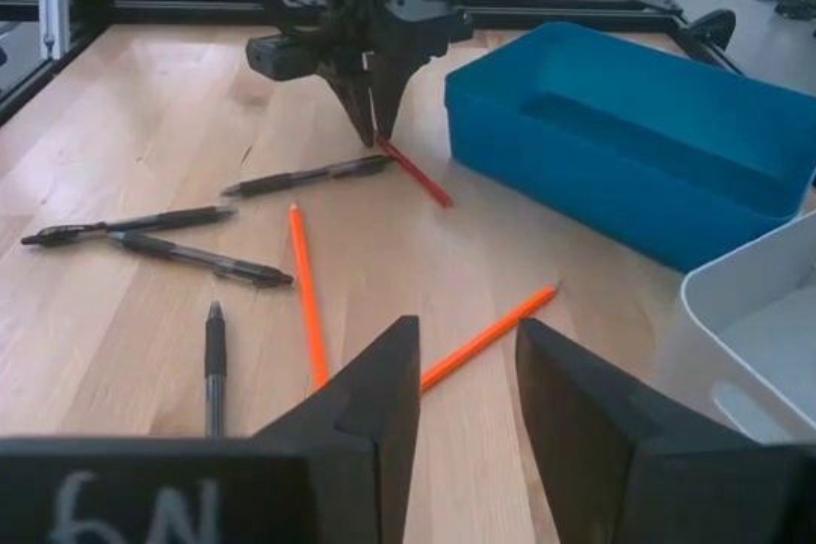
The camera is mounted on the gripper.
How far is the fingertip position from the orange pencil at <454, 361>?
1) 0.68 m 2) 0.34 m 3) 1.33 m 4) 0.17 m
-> 4
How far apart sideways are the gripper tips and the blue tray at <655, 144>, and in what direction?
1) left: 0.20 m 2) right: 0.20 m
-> 2
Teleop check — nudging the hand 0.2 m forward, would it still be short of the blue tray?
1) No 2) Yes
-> 2
